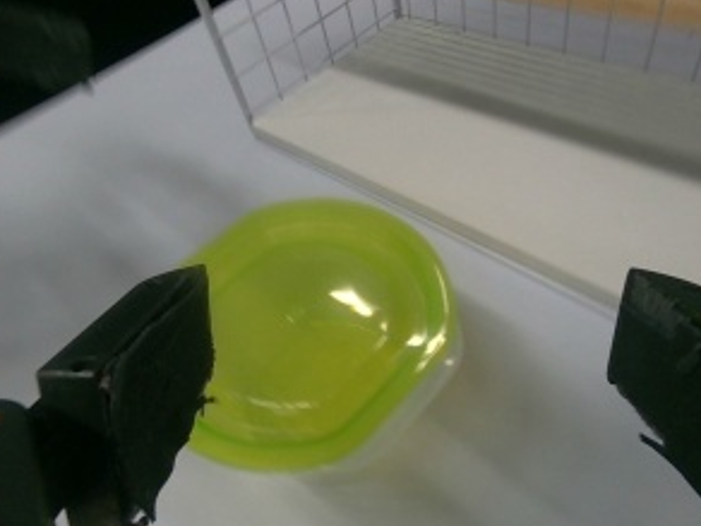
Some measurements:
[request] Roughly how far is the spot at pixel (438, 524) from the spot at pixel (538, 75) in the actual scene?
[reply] 10 in
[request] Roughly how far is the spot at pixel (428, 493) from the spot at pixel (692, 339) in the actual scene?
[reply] 5 in
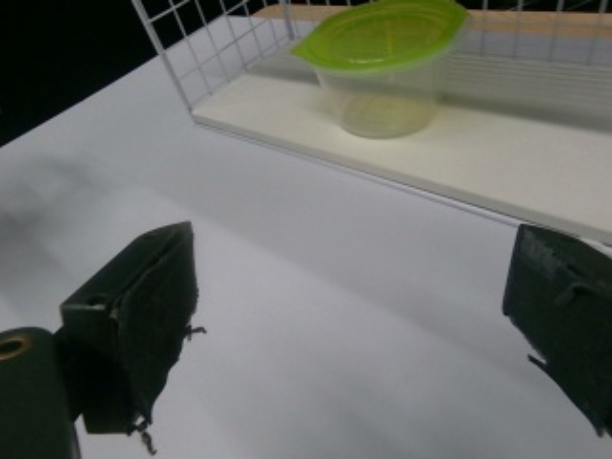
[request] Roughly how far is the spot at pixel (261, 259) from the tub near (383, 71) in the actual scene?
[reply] 5 in
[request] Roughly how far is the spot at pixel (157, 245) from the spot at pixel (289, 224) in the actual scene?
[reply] 8 in
